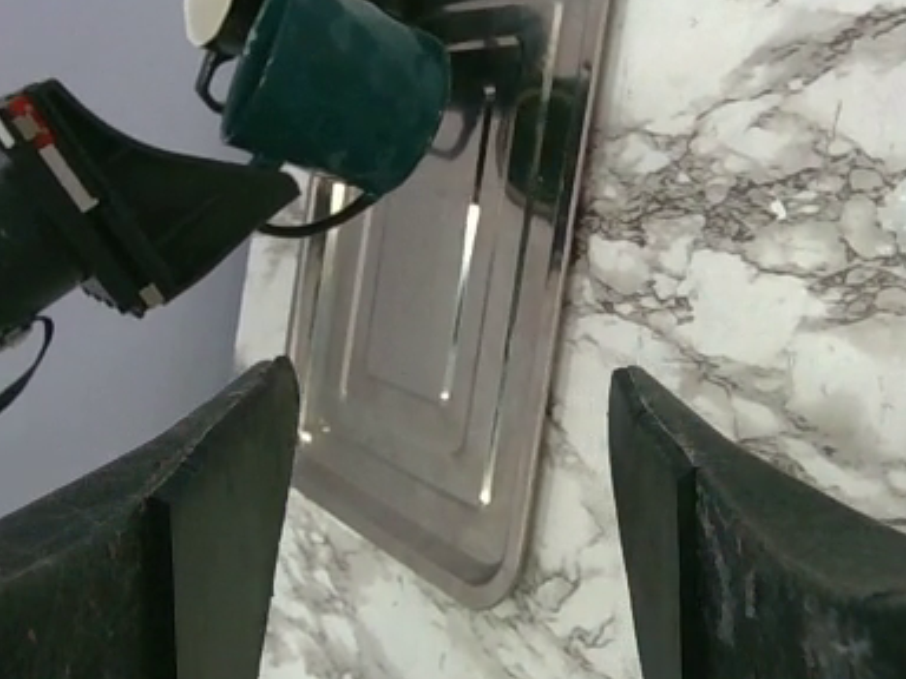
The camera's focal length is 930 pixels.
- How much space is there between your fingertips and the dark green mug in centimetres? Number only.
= 27
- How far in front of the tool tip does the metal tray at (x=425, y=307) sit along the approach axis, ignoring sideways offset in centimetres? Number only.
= 24
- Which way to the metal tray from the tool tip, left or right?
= left
